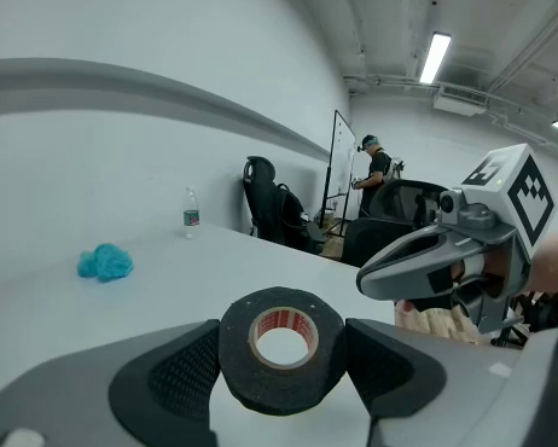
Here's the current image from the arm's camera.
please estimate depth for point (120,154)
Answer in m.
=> Roughly 0.656 m.
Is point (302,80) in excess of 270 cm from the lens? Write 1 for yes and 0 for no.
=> 0
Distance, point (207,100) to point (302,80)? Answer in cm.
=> Roughly 130.0 cm.
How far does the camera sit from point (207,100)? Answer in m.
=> Roughly 0.963 m.
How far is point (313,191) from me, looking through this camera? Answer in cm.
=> Roughly 294.4 cm.
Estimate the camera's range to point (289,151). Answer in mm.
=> Roughly 2019 mm.
